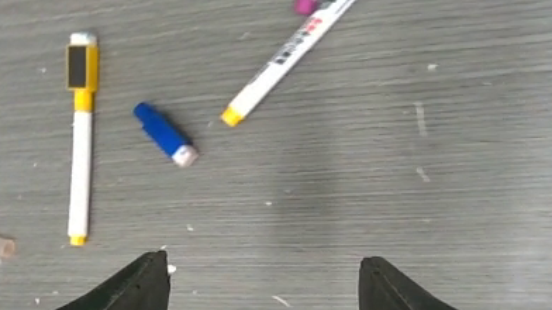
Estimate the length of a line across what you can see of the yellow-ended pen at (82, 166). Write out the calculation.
Actual size ≈ 11.3 cm
Edges: (82, 33), (82, 244)
Size in the image = 244 - 33 = 211 px
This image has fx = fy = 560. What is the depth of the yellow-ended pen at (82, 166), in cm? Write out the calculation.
Distance from the camera = focal length * actual size / size in the image = 560 * 11.3 / 211 = 30.0 cm
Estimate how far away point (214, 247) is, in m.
0.29
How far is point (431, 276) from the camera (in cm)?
26.9
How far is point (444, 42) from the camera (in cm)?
26.0
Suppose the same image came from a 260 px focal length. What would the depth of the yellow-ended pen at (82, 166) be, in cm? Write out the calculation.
Distance from the camera = focal length * actual size / size in the image = 260 * 11.3 / 211 = 13.9 cm
